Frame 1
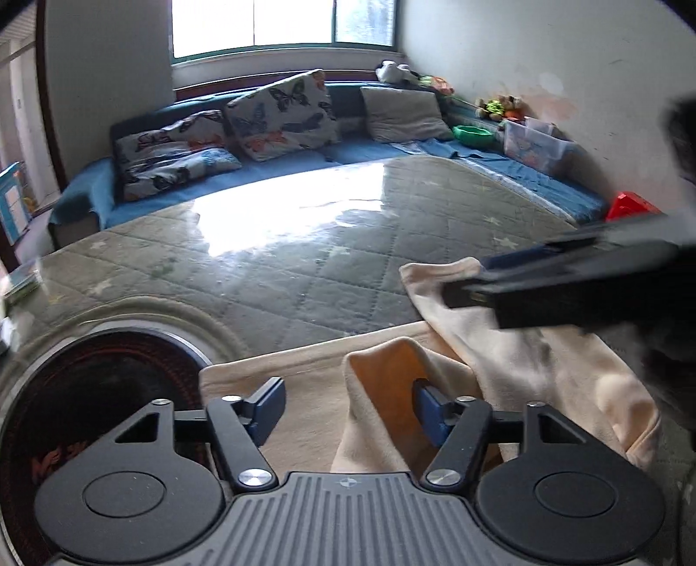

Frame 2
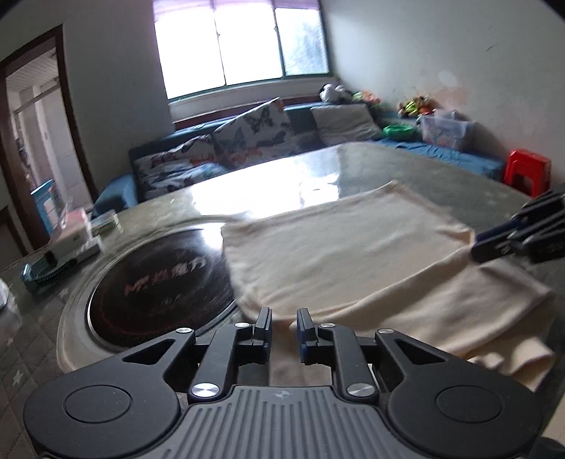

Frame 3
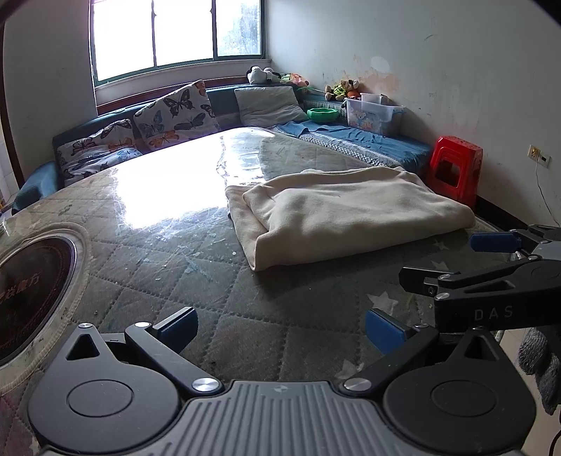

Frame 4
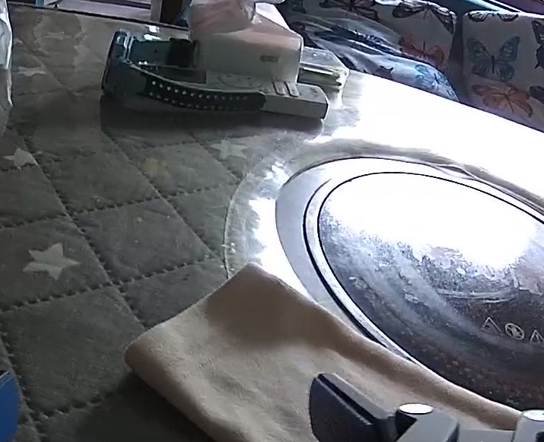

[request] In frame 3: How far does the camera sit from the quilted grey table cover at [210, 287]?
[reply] Looks like 8.5 inches.
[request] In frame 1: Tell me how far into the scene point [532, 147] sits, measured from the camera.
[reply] I'd say 59.3 inches.
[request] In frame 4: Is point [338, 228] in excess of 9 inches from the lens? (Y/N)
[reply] Y
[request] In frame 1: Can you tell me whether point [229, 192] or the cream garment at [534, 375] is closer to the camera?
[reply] That's the cream garment at [534, 375].
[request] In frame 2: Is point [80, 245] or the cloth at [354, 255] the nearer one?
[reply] The cloth at [354, 255] is closer.
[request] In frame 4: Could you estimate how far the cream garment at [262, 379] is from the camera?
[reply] I'd estimate 8.0 inches.
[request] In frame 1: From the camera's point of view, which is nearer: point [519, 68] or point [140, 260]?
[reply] Closer: point [140, 260]
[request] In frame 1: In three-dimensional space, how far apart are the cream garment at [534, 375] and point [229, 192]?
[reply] Looks like 16.6 inches.
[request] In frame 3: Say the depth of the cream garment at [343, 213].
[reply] Maybe 10.0 inches.
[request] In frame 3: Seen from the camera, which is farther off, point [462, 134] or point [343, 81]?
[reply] Point [343, 81] is further away.
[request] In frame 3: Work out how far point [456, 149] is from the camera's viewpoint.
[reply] I'd say 48.5 inches.
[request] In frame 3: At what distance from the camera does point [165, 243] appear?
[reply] The camera is 10.3 inches from point [165, 243].
